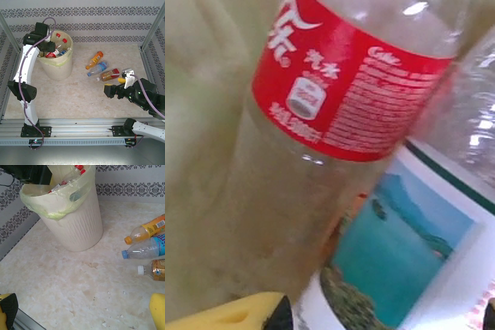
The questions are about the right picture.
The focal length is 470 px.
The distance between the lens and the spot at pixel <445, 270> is 0.11 m.
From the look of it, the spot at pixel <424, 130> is 0.13 m from the camera.
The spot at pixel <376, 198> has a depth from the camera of 0.13 m.
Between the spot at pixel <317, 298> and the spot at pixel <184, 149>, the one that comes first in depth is the spot at pixel <317, 298>.
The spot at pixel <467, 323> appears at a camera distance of 0.11 m.
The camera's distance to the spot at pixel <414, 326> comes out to 0.11 m.
